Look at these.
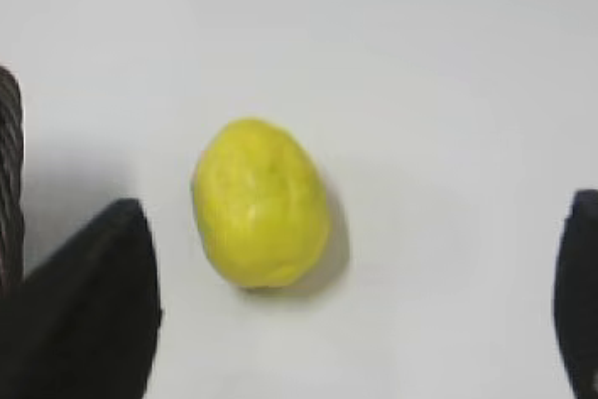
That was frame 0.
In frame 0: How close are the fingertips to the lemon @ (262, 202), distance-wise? Around 9.5 inches
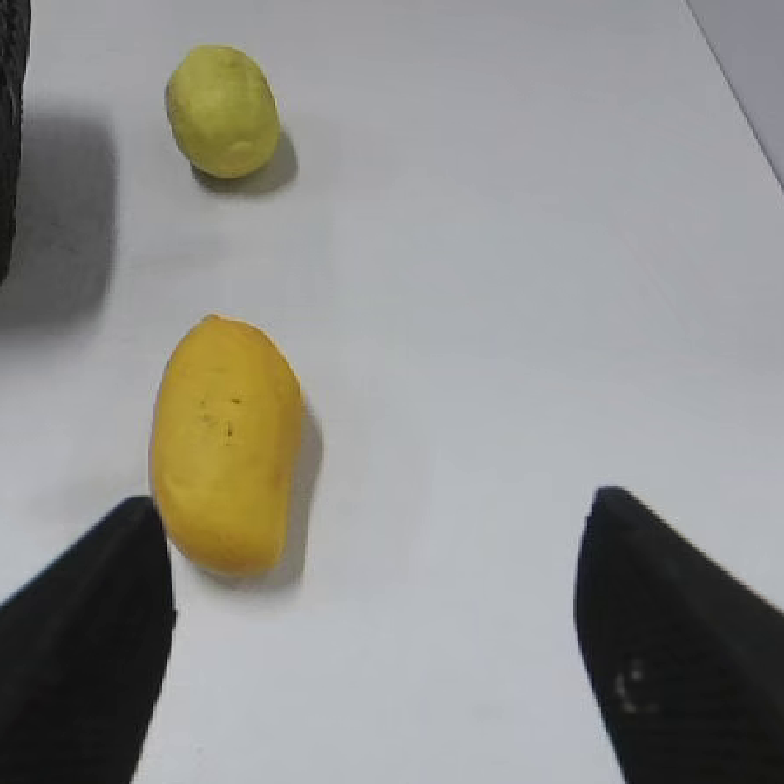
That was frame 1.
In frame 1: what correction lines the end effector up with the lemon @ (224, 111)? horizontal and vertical Left by 2.8 inches and up by 0.8 inches
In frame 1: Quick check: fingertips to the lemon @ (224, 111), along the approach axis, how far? Around 13.9 inches
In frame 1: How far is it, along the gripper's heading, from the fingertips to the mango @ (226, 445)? Around 6.9 inches
